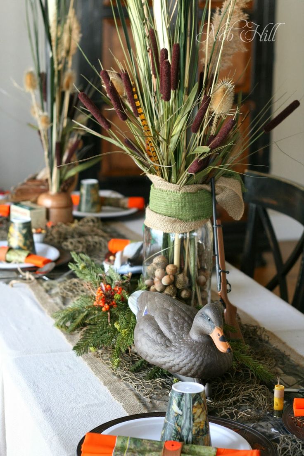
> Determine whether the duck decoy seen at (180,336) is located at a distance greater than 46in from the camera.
yes
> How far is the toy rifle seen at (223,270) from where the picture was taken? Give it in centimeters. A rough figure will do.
196
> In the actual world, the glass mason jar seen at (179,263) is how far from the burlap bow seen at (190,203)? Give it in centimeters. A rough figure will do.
14
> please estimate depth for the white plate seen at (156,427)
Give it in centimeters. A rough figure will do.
159
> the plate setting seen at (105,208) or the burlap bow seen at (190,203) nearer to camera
burlap bow
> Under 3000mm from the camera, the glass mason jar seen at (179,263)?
yes
